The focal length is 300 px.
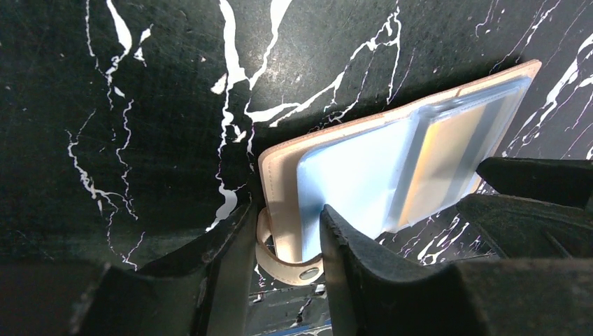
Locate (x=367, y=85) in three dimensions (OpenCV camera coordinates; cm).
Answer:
(3.3, -3.7, 13.1)

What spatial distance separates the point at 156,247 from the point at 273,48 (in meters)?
0.10

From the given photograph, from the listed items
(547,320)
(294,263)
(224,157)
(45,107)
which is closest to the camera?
(547,320)

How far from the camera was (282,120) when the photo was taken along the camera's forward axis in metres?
0.12

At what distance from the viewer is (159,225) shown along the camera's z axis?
5.29 inches

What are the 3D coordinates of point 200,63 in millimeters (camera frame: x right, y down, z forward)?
(-30, -35, 99)

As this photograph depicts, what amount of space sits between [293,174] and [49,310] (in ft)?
0.34

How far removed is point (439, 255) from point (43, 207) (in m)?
0.30

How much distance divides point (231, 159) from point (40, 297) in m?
0.10

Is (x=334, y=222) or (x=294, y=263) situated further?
(x=294, y=263)

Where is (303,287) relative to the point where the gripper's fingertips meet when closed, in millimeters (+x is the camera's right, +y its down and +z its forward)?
(12, 70, 78)

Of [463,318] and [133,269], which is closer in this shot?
[463,318]

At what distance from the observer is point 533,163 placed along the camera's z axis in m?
0.17

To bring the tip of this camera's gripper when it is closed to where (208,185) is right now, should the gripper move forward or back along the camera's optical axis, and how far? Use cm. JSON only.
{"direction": "back", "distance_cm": 1.9}

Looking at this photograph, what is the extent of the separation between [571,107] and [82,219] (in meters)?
0.30

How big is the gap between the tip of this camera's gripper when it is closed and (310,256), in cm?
3.7

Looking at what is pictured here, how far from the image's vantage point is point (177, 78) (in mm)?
100

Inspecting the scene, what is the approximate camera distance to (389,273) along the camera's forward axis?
0.07 metres

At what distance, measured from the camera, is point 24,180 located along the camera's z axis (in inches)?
3.95

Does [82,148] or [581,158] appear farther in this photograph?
[581,158]

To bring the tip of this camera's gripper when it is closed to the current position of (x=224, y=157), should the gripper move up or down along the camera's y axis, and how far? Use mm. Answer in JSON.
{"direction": "up", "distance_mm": 23}

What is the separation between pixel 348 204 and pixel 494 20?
10.9cm

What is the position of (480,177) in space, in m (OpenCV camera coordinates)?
(0.129, 0.004, 0.205)

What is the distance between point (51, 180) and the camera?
104mm

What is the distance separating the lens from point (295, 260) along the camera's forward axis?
16.4 cm

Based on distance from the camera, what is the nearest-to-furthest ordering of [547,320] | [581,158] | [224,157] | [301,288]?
1. [547,320]
2. [224,157]
3. [301,288]
4. [581,158]

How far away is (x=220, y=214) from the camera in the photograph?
14.4cm
